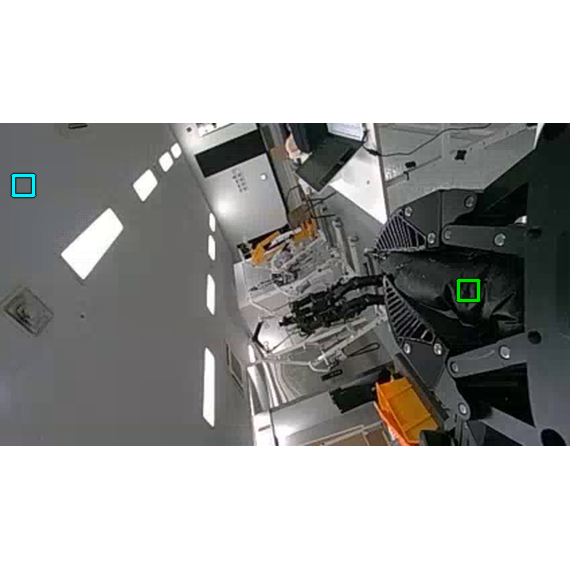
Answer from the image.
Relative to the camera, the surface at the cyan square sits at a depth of 7.5 feet.
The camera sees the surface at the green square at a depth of 0.4 feet.
